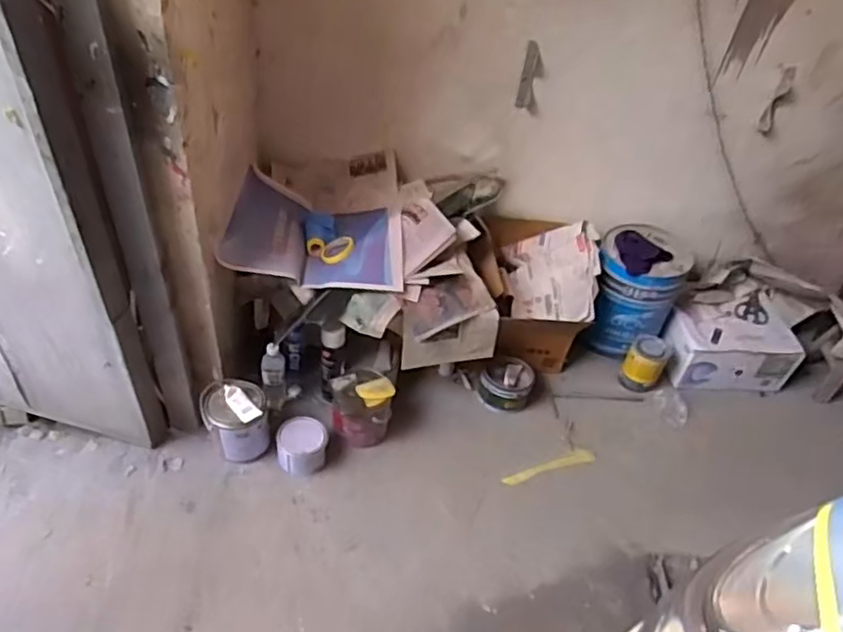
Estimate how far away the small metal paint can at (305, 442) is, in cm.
173.5
